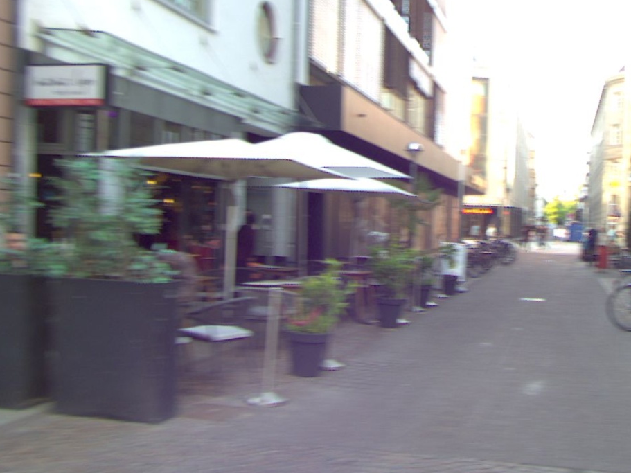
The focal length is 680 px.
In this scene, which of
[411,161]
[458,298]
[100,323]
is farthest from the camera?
[411,161]

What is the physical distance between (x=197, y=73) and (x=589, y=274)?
534 inches

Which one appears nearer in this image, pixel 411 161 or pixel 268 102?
pixel 268 102

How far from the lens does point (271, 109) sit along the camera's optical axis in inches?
613

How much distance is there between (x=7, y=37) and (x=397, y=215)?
11.6 metres

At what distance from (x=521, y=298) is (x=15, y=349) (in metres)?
10.9

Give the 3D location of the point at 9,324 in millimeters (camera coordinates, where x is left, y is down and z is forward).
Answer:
(2252, 630, 5458)

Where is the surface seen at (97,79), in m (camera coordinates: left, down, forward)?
(2.52, -1.77, 8.43)

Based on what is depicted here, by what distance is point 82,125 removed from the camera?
33.8 ft

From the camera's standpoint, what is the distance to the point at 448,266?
16644 mm

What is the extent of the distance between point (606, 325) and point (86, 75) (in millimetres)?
7727

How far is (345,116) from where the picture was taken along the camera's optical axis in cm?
1665

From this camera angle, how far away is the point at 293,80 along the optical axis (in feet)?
54.1

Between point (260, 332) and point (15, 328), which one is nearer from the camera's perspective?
point (15, 328)

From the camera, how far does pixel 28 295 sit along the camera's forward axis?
5486mm

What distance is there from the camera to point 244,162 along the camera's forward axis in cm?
964

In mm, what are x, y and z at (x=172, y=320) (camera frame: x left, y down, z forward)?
(1043, 609, 5289)

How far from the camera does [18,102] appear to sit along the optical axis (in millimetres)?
8786

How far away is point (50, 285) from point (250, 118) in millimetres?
9469

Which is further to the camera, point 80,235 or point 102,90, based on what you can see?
point 102,90

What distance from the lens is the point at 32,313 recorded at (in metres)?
5.60

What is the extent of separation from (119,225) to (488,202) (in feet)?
226

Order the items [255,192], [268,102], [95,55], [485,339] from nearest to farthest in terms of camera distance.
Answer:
[485,339] → [95,55] → [268,102] → [255,192]
